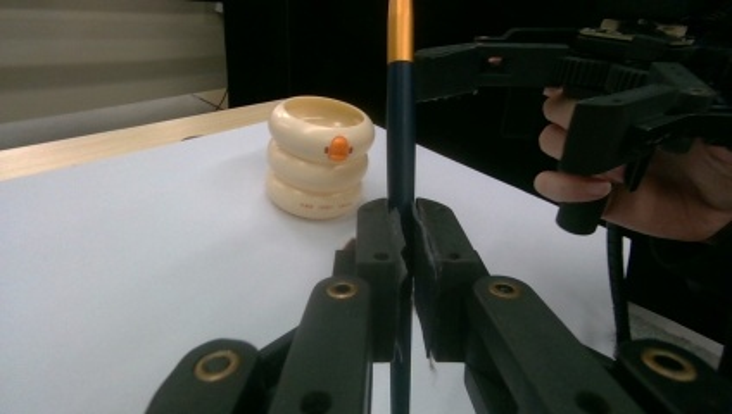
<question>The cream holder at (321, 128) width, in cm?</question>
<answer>Roughly 9.4 cm.</answer>
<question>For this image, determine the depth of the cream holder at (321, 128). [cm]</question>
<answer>I'd say 32.5 cm.</answer>
